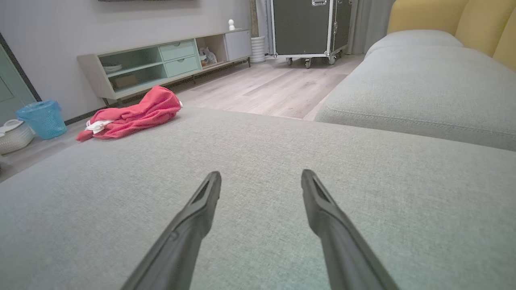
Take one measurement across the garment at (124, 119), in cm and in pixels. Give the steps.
True size ≈ 24.5 cm
Edges: (77, 140), (176, 97)
Apparent size = √((176 - 77)² + (140 - 97)²) = 108 px
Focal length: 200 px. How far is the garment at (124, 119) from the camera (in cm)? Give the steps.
Distance = focal length · true size / apparent size = 200 · 24.5 / 108 = 45.4 cm
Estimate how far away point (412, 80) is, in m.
0.538
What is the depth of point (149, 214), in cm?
21.4
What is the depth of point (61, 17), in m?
1.445
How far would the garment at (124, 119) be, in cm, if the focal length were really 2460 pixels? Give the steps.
Distance = focal length · true size / apparent size = 2460 · 24.5 / 108 = 558.1 cm
